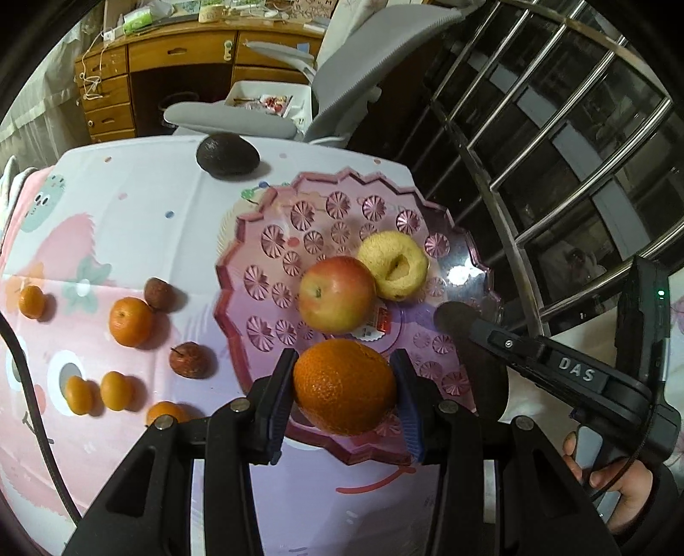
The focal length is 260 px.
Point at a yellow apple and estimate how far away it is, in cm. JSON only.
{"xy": [393, 264], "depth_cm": 24.3}
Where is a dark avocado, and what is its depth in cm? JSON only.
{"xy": [227, 155], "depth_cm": 26.3}
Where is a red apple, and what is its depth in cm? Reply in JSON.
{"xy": [336, 294], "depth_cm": 21.2}
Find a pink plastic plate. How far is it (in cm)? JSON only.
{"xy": [264, 239], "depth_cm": 21.7}
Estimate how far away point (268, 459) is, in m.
0.062
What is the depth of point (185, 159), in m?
0.288
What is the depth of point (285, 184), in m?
0.318
